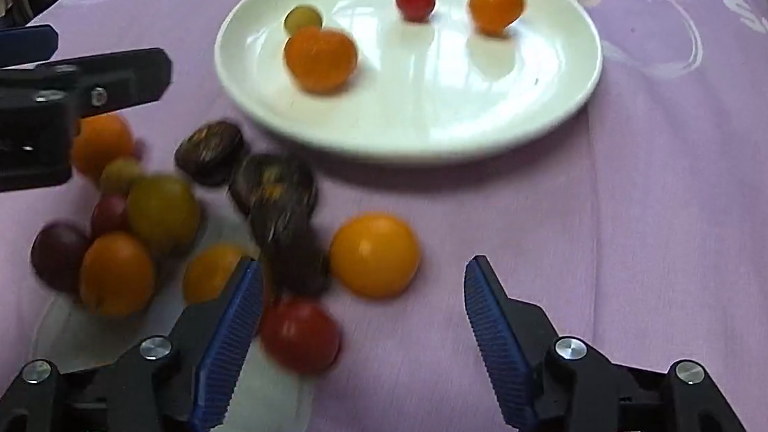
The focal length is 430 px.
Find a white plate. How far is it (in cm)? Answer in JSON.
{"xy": [434, 91], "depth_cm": 25.9}
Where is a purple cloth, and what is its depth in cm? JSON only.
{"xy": [702, 217], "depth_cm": 17.7}
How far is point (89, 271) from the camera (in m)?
0.157
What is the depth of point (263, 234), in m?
0.160
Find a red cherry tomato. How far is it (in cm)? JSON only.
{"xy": [299, 333], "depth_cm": 14.3}
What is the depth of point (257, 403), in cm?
14.6
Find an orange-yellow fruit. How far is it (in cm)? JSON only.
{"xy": [372, 252], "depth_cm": 16.1}
